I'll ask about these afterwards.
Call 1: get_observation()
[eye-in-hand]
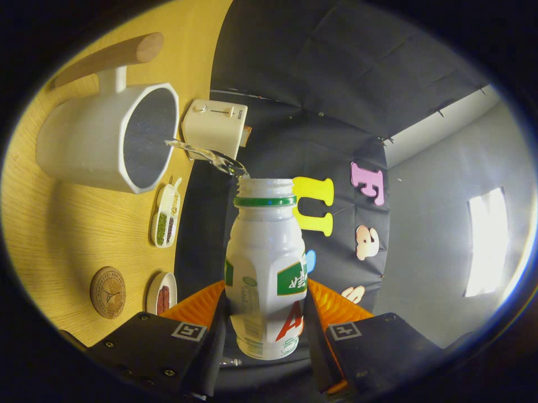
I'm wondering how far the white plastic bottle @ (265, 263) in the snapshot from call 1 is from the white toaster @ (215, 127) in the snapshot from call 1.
about 0.552m
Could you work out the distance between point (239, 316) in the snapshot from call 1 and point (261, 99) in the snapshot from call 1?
about 1.292m
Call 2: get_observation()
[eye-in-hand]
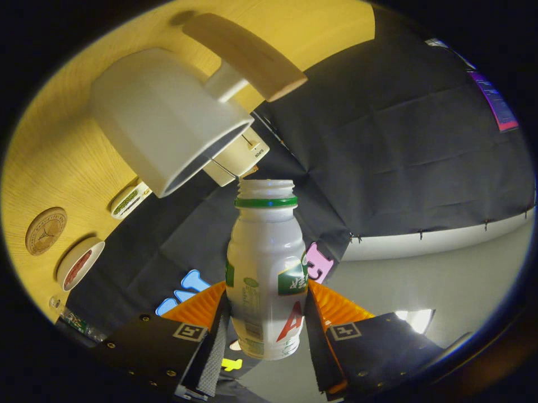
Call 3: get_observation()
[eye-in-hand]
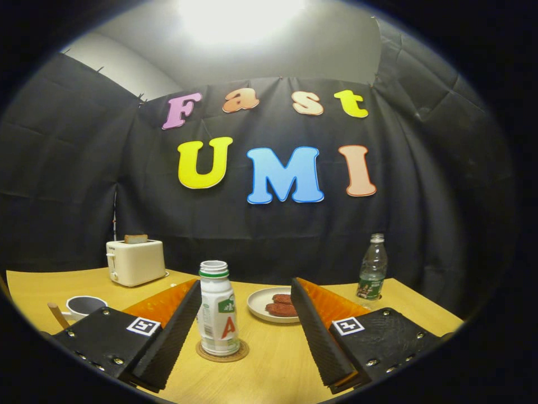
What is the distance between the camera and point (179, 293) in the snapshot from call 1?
about 0.676m
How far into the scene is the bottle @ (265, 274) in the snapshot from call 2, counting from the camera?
about 0.085m
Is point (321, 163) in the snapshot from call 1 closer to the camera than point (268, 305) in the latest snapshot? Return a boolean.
false
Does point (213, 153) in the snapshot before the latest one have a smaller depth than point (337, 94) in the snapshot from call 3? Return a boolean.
true
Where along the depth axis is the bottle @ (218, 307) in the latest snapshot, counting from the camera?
about 0.188m
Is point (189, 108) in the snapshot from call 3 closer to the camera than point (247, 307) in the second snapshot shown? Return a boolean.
false
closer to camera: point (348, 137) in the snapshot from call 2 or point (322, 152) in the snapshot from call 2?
point (348, 137) in the snapshot from call 2
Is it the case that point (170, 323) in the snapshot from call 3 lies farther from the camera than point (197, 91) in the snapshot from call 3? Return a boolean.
false
